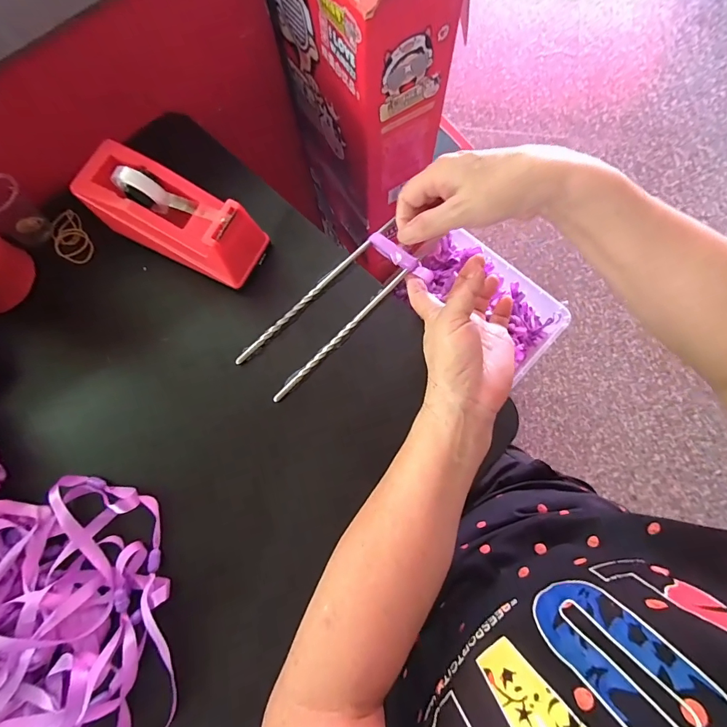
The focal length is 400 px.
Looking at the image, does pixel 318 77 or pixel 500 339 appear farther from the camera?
pixel 318 77

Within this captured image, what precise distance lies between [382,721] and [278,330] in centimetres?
30.0

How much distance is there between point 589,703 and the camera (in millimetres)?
203

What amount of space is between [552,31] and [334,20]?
1746mm

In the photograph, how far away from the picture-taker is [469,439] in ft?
0.957

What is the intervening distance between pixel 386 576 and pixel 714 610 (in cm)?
17.2

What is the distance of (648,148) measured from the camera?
4.438 ft

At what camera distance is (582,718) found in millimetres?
201

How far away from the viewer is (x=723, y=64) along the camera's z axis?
147.1cm

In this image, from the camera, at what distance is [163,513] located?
333 millimetres

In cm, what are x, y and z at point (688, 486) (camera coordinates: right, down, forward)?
(85.7, 32.3, 104.6)

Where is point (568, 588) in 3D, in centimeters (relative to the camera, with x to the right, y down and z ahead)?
(12.9, 14.1, 25.0)

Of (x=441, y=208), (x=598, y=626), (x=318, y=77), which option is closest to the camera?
(x=598, y=626)

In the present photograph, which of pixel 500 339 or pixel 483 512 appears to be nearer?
pixel 500 339

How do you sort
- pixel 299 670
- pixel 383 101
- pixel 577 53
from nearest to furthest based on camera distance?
pixel 299 670, pixel 383 101, pixel 577 53

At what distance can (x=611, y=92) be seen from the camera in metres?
1.441

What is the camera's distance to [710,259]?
25.9 centimetres

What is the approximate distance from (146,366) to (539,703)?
40.9 cm

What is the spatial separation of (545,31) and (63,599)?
7.105ft

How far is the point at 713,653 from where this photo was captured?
17.7 centimetres

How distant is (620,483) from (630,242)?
1.008m

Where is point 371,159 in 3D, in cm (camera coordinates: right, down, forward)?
(0.9, -23.8, 46.3)

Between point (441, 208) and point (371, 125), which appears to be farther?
point (371, 125)
